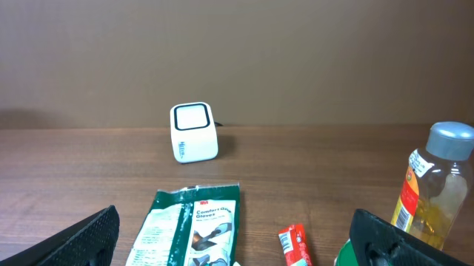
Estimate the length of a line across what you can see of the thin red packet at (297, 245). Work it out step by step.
Actual size: about 2.7 cm
Edges: (283, 249), (306, 244)
Size in the image = sqrt((306 - 283)^2 + (249 - 244)^2) = 24 px
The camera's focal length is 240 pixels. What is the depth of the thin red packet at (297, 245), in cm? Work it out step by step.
Depth = focal length * actual size / size in the image = 240 * 2.7 / 24 = 27.0 cm
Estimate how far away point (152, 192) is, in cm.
40.6
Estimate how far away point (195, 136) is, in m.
0.47
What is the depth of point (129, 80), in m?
0.61
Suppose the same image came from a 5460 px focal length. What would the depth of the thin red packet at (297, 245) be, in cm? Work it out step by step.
Depth = focal length * actual size / size in the image = 5460 * 2.7 / 24 = 614.3 cm
